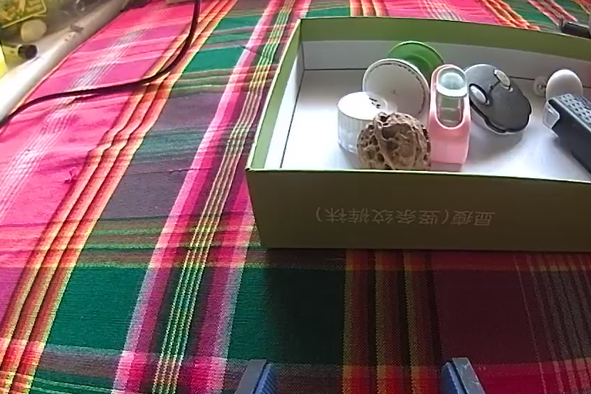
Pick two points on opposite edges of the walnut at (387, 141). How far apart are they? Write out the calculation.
Physical size: about 2.8 cm
Edge pixels: (357, 141), (429, 141)
Size in the image = 429 - 357 = 72 px
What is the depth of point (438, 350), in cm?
13.2
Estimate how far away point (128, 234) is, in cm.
16.3
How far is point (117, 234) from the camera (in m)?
0.163
